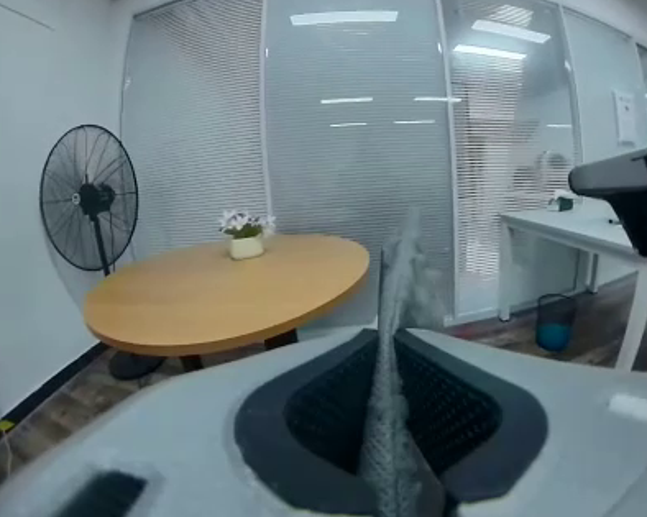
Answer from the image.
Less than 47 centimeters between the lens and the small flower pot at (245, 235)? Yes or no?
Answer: no
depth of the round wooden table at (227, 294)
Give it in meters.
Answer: around 0.662 meters
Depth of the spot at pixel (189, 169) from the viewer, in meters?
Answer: around 1.409 meters
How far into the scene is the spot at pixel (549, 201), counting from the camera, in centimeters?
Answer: around 111.9 centimeters
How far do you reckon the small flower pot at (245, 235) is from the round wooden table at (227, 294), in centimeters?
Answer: around 35.4 centimeters
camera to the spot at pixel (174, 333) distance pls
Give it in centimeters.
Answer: around 48.7 centimeters
